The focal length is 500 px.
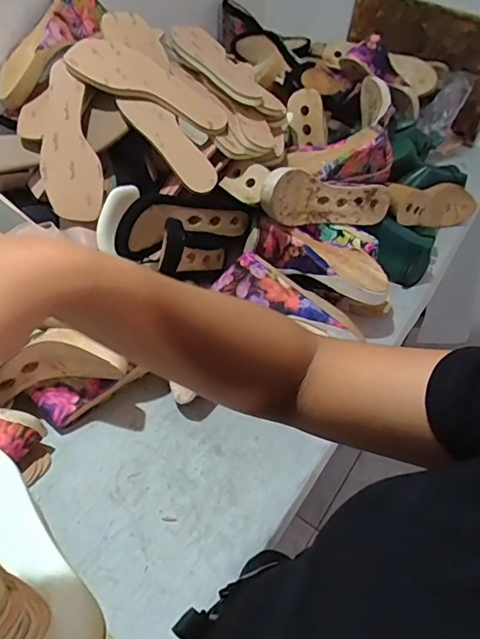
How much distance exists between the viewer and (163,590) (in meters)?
0.527

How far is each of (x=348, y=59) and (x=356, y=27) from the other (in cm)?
36.7

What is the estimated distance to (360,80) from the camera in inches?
41.12

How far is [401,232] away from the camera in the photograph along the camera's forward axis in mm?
843

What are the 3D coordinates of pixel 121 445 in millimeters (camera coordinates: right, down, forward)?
(-153, 162, 642)

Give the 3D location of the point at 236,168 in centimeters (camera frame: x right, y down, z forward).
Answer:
(-0.5, -23.2, 76.7)

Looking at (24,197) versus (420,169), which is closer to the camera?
(24,197)

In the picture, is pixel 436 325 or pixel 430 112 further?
pixel 436 325

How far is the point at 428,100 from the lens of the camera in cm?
112.8

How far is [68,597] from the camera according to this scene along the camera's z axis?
1.209 feet

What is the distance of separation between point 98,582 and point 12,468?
185mm

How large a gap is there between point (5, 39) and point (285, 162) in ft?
1.520

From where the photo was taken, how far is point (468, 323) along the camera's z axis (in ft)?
5.636

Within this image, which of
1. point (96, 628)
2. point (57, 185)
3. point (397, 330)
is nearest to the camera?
point (96, 628)

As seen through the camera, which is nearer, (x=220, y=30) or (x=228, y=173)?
(x=228, y=173)

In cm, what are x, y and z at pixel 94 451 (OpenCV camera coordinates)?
(-18.4, 16.7, 63.2)

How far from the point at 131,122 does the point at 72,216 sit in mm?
162

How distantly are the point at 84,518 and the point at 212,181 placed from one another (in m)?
0.475

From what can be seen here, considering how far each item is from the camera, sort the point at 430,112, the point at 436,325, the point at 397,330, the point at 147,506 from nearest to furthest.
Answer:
the point at 147,506
the point at 397,330
the point at 430,112
the point at 436,325

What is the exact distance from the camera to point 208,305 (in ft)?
0.932

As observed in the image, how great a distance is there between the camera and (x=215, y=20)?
1.169 m

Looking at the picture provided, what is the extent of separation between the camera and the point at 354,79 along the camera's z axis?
102.9 centimetres

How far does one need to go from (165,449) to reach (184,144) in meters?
0.439
